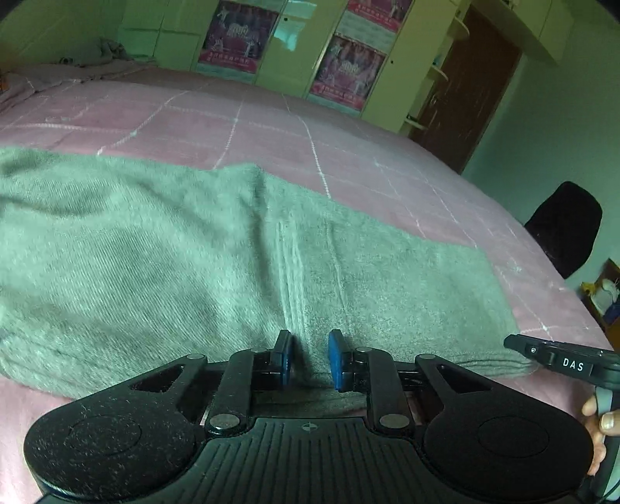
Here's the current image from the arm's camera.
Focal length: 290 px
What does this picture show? A black gripper is in front of a folded grey-green cloth lying on a pink bed cover with white lines.
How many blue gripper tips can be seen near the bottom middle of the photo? Two blue tips.
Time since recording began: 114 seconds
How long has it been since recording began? It has been 114 seconds since recording began.
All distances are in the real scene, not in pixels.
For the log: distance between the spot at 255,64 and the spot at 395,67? 0.94 m
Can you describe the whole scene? The photo shows a room with a folded grey-green cloth on a bed with a pink cover, and a black gripper in front of it. At the right edge, a hand is by another black tool. Pale cupboards with posters, a dark brown door and a black chair back are in the background.
